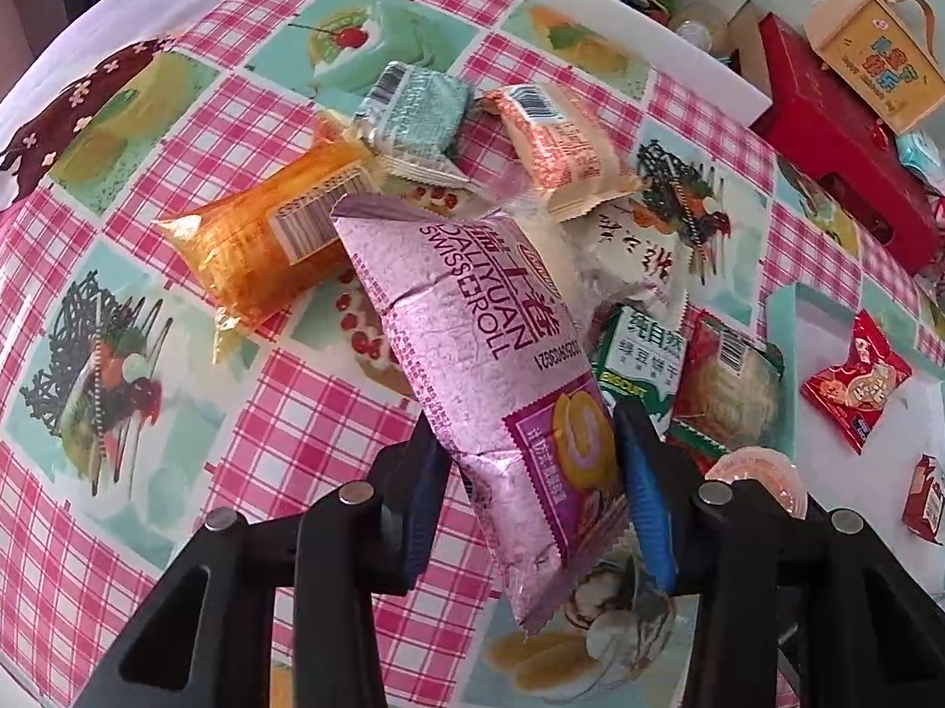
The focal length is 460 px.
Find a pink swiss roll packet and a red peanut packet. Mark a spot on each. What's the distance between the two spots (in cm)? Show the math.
Pink swiss roll packet: pixel (479, 331), depth: about 8.7 cm
Red peanut packet: pixel (849, 391), depth: about 24.9 cm
Gap in the image plane: about 23.2 cm
Depth gap = 24.9 - 8.7 = 16.2 cm
Straight-line distance = sqrt(gap in the image plane^2 + depth gap^2) = sqrt(23.2^2 + 16.2^2) = 28.3 cm
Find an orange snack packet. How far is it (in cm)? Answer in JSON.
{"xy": [571, 159], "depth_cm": 21.4}
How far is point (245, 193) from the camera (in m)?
0.15
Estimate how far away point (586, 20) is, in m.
0.34
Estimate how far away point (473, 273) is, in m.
0.09
